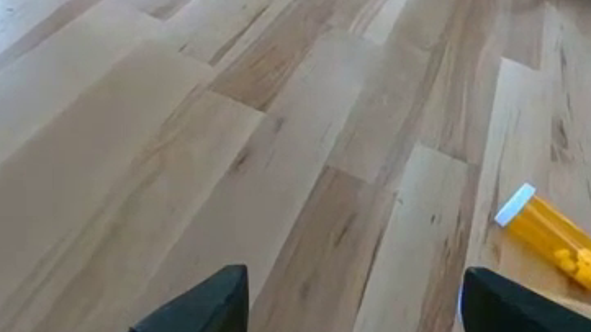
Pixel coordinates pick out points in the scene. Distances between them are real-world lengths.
the point at <282, 285> to the point at <30, 58> dist: 7.6 in
the point at <213, 200> depth from viewpoint: 10.4 in
the point at <257, 224> camera range: 10.2 in
distance camera to the point at <43, 205>: 9.5 in
